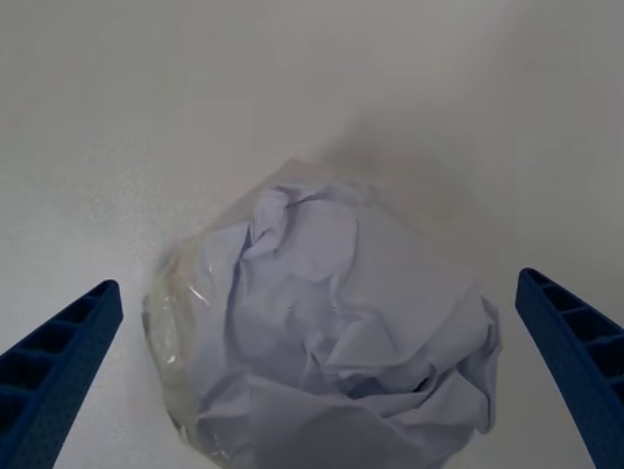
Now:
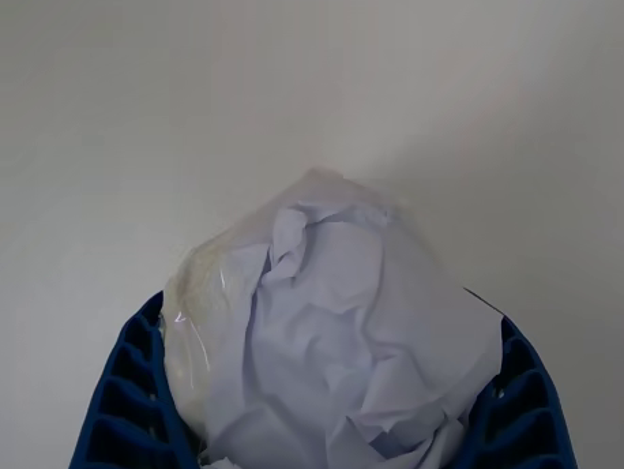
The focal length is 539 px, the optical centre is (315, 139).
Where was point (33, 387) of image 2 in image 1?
out of view
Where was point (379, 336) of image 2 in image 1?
moved
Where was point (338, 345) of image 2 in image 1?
moved
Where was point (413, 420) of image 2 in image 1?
moved
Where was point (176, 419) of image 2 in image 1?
on the gripper
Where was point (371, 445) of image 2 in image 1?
moved
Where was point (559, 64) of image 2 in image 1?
[548, 26]
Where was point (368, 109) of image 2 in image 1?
[304, 107]
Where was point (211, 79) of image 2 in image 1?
[96, 84]
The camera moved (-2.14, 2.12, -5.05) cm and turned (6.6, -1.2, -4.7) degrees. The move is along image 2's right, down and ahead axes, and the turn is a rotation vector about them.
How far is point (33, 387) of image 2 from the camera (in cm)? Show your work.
Match in image 1: out of view, so can't triangulate
Depth ≈ 19.2 cm
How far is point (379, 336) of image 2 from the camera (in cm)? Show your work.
Match in image 1: it moved, so can't triangulate
Depth ≈ 9.2 cm
